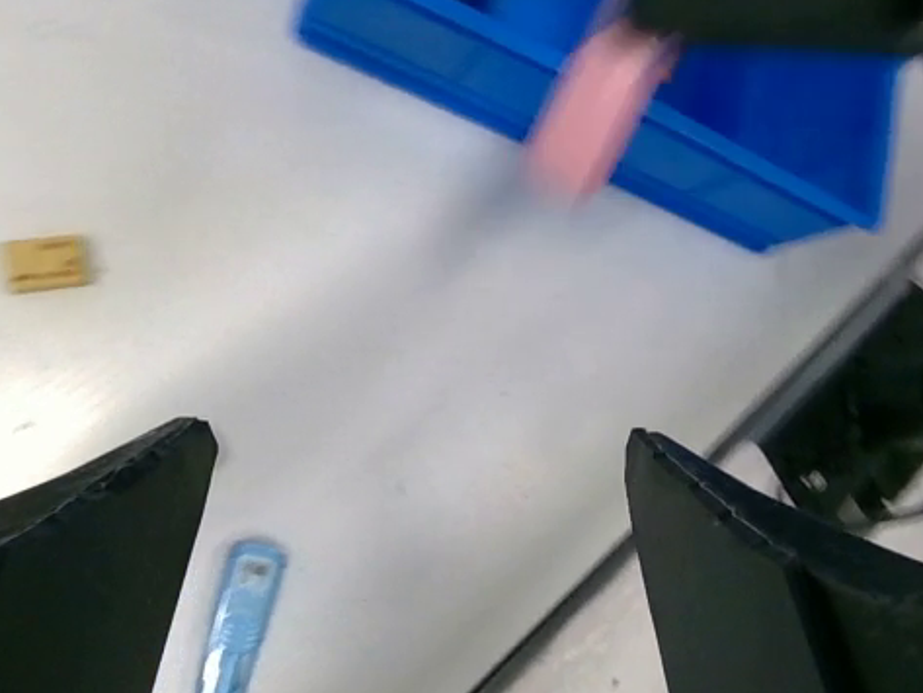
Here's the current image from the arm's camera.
Query: What is the depth gap between the gripper fingertips and the blue tray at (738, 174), along the approach direction only?
Options: 14.8 cm | 46.5 cm | 26.2 cm | 82.4 cm
Result: 26.2 cm
Query: Which way is the blue tray, left or right of the gripper jaws?
Options: left | right
Result: right
